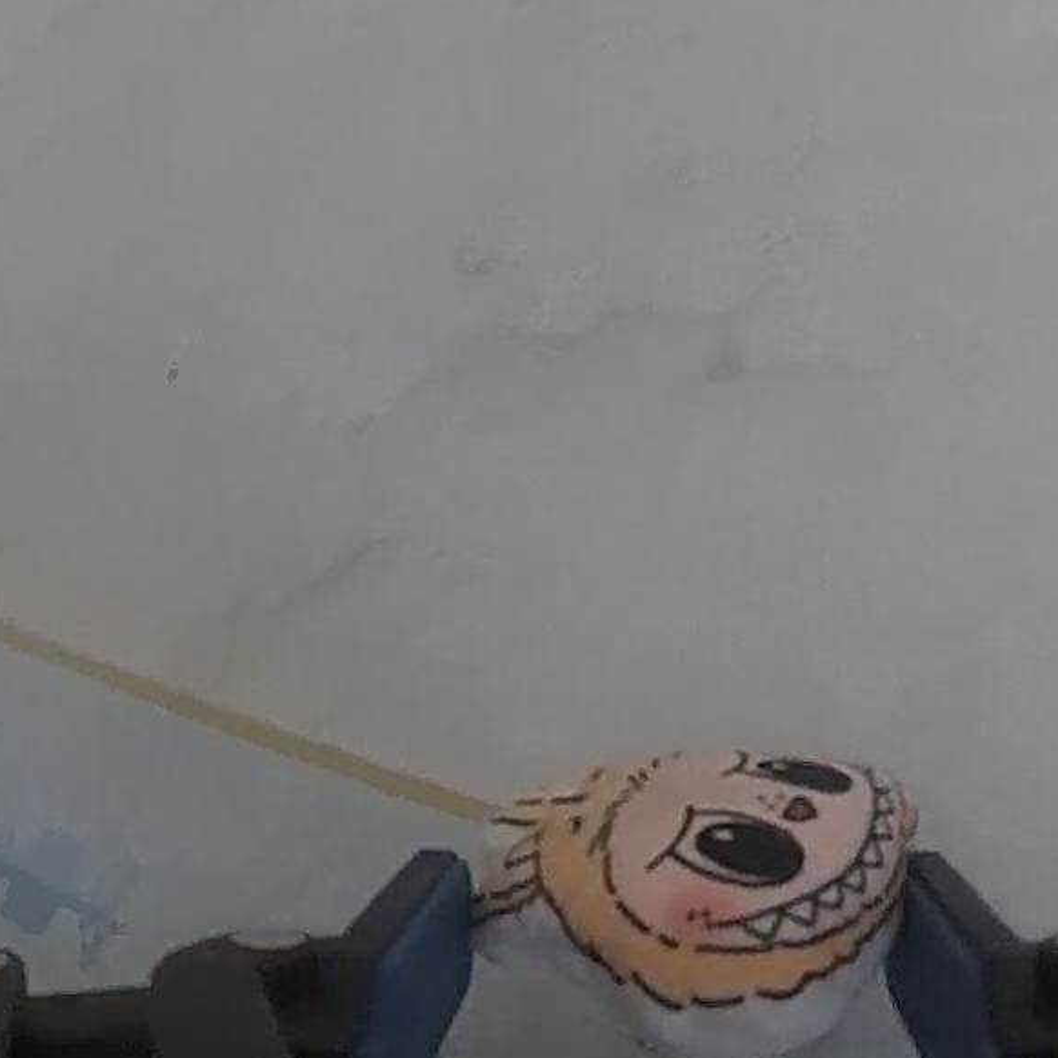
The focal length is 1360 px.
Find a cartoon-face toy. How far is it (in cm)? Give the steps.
Position in the image: (720, 880)
Edge pixels: (489, 868), (889, 923)
Apparent size = sqrt((889 - 489)**2 + (923 - 868)**2) = 404 px
Actual size ~ 4.1 cm
Depth = focal length * actual size / apparent size = 1360 * 4.1 / 404 = 13.8 cm
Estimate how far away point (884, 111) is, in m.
0.273
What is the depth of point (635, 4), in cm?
30.7
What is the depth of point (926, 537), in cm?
21.8
